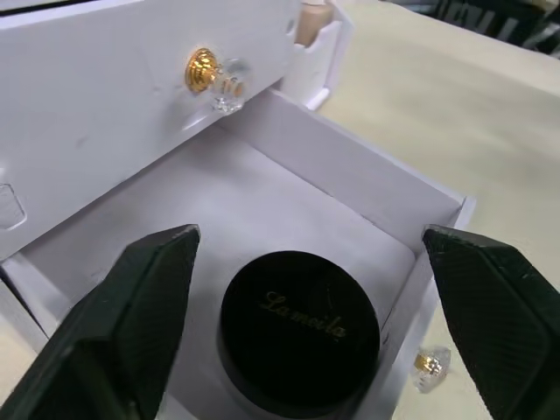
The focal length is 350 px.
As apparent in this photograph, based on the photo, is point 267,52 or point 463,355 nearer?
point 463,355

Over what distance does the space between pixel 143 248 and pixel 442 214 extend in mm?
139

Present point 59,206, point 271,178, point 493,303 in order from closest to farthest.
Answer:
point 493,303
point 59,206
point 271,178

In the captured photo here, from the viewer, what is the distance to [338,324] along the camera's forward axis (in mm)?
87

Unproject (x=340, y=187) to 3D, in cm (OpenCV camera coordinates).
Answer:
(3.3, -1.1, 18.8)

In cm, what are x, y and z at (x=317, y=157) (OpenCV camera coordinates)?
(2.0, -2.7, 18.7)

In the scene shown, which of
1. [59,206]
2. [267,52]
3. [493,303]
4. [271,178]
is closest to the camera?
[493,303]

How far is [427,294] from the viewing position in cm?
9.6

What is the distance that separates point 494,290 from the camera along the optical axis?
63 millimetres

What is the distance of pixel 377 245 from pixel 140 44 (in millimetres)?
138

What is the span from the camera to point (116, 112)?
3.64 inches

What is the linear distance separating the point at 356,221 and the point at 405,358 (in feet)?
0.310

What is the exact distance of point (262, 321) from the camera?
8.6 cm

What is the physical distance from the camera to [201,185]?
6.98 inches

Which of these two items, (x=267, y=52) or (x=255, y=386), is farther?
(x=267, y=52)

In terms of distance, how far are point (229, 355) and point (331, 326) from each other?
0.026 metres

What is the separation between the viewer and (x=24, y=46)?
0.222 ft

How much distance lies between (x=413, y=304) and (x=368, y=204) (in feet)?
0.299

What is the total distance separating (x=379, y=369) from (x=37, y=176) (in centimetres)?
9.6

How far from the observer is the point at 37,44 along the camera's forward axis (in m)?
0.070

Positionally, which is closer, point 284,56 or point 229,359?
point 229,359

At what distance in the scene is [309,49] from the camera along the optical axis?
0.233 meters

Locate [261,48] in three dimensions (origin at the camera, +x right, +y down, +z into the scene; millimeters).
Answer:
(-8, -65, 141)
